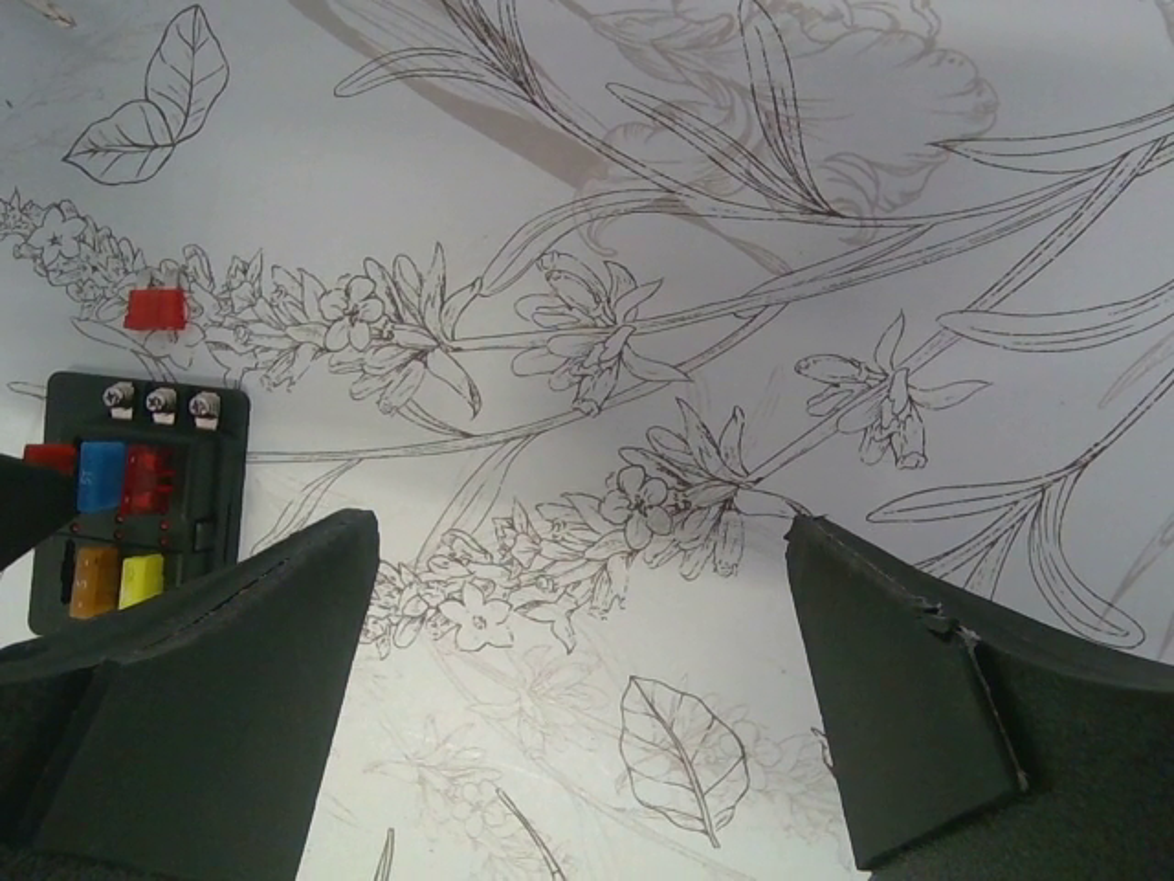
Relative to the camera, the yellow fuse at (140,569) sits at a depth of 195mm.
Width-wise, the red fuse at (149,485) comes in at 13mm.
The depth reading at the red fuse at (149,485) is 201mm.
